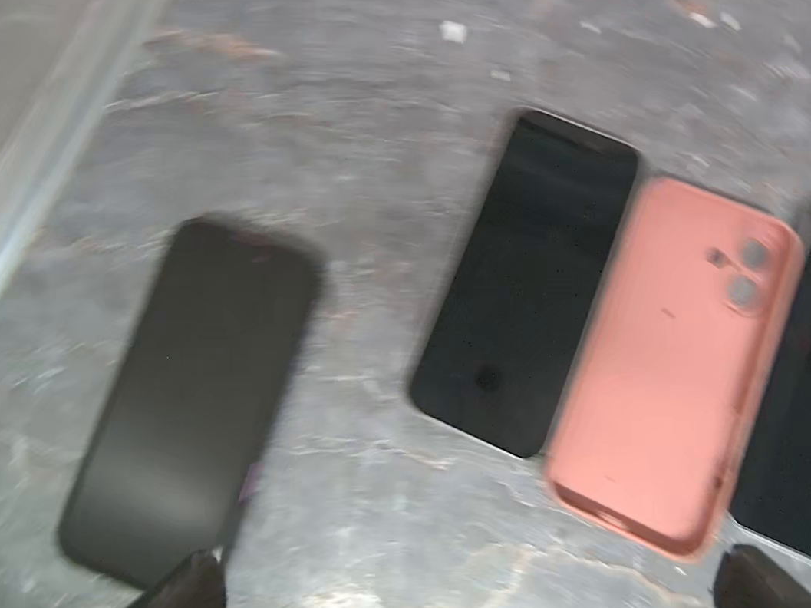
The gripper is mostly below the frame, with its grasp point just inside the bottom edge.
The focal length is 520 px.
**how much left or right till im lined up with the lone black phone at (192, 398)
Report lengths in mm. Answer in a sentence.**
The lateral move that lines the hand up with the lone black phone at (192, 398) is 124 mm left.

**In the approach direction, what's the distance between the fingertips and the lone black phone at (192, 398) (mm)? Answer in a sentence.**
For the fingertips to be even with the lone black phone at (192, 398), the arm must advance 127 mm.

